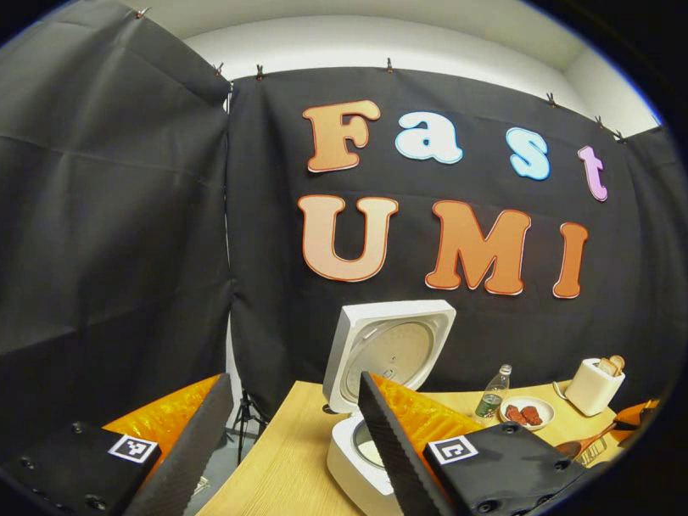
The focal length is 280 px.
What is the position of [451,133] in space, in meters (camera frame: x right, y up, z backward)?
(0.418, 0.512, -0.851)

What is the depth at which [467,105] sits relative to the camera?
0.834 metres

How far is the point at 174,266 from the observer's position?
683mm

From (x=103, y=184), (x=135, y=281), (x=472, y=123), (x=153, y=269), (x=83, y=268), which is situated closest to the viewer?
(x=83, y=268)

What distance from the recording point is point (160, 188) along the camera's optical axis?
612 mm

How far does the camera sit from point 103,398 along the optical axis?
1.159 ft

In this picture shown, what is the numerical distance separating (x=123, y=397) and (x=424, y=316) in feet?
2.401

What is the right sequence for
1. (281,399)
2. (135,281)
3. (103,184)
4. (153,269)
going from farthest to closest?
(281,399) → (153,269) → (135,281) → (103,184)

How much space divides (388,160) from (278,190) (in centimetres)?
43.3

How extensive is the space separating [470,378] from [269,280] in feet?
2.950

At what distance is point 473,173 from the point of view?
0.844 metres

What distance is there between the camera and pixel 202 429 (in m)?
0.082

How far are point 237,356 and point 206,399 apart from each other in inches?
42.79

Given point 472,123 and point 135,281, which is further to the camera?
point 472,123

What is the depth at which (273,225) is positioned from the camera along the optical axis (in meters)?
1.009

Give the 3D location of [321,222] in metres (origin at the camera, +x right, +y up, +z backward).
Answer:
(-0.075, 0.140, -0.943)

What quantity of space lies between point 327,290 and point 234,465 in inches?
47.53

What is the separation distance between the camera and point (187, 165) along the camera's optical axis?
0.726 metres

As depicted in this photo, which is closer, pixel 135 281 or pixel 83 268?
pixel 83 268

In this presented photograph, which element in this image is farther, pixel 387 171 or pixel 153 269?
pixel 387 171

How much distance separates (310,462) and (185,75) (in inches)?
54.77

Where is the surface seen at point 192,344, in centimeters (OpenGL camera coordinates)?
(-48.5, -32.5, -74.1)

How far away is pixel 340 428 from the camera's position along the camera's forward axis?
0.420 metres
